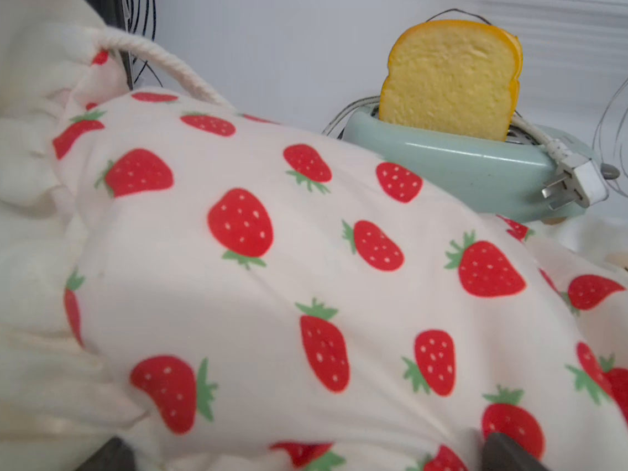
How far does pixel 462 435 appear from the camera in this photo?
9.5cm

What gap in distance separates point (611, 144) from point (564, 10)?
0.169m

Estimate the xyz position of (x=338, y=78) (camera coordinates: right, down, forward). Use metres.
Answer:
(0.030, -0.183, 0.465)

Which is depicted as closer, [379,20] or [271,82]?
[379,20]

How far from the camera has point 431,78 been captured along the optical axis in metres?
0.295

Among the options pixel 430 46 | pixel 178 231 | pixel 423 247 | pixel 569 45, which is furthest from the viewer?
pixel 569 45

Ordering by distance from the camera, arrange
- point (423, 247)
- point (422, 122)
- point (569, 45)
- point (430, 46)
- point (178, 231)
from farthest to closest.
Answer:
point (569, 45) > point (422, 122) > point (430, 46) > point (423, 247) > point (178, 231)

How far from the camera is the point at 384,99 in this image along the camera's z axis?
0.321m

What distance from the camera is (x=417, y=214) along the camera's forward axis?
12.7 centimetres

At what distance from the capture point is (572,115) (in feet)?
1.518

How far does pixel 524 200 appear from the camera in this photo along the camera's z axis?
11.77 inches

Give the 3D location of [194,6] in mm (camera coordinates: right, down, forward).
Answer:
(-143, -257, 443)

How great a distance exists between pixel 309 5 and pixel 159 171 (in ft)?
1.350

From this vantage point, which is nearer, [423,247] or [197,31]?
[423,247]

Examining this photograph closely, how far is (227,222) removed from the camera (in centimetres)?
9.5

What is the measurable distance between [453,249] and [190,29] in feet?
1.492

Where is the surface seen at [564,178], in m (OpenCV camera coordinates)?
(0.186, -0.039, 0.279)

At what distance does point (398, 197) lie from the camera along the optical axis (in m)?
0.129

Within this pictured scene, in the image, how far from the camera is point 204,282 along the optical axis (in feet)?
0.283

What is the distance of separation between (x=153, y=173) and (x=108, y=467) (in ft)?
0.214

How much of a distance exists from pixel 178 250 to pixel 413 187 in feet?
0.275

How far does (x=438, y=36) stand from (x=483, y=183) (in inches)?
4.34
